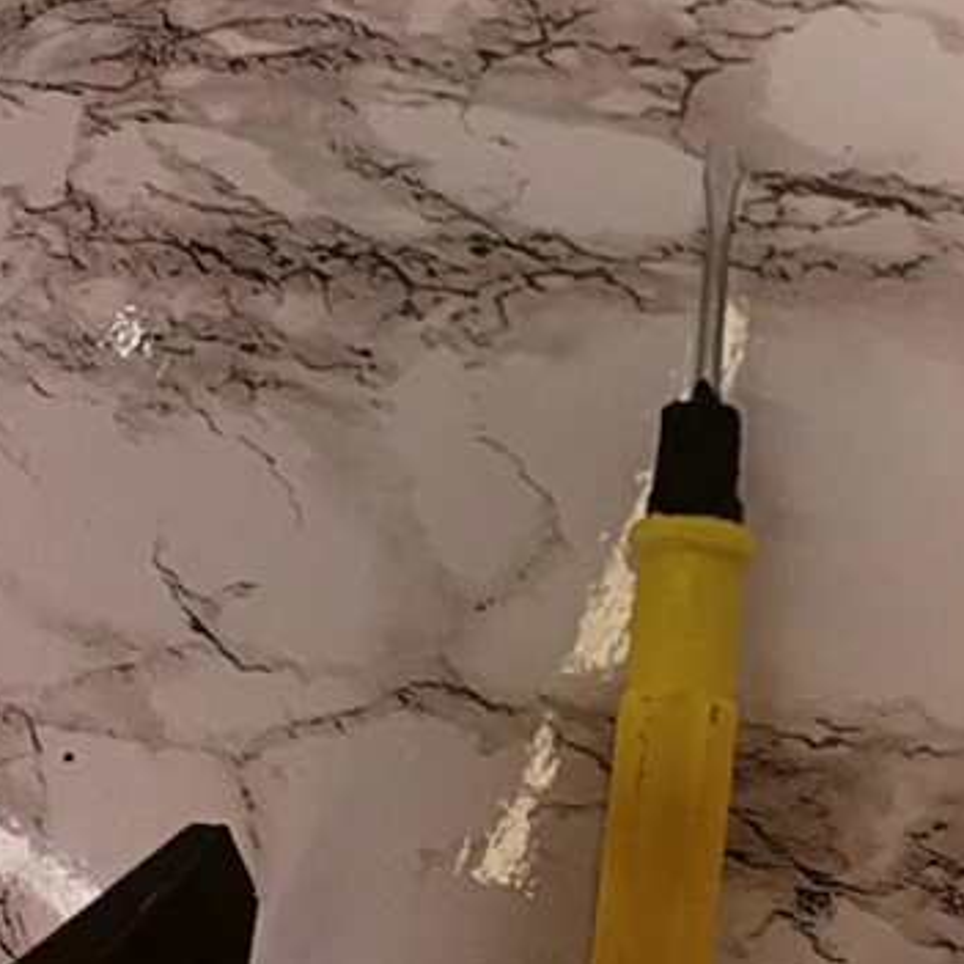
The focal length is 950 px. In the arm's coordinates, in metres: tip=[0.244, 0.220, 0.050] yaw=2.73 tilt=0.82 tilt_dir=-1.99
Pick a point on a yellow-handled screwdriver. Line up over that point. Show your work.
Yellow-handled screwdriver: pixel (655, 943)
Spot straight below the gripper: (632, 850)
Gap right in the picture ~ 0.002 m
Gap up in the picture ~ -0.013 m
Picture right, in the arm's axes = (cos(yaw), sin(yaw)) = (cos(2.73), sin(2.73)) = (-0.916, 0.400)
Picture up, in the arm's axes = (-sin(yaw), cos(yaw)) = (-0.400, -0.916)
Move = gap right * picture right + gap up * picture up = 0.002 * (-0.916, 0.400) + (-0.013) * (-0.400, -0.916) = (0.003, 0.013) m
Goal = tip + move = (0.244, 0.220) + (0.003, 0.013) = (0.247, 0.233) m
Length of the move = sqrt(0.003**2 + 0.013**2) = 0.013 m
Lined up already (within 0.02 m)? 0.013 < 0.02, so yes
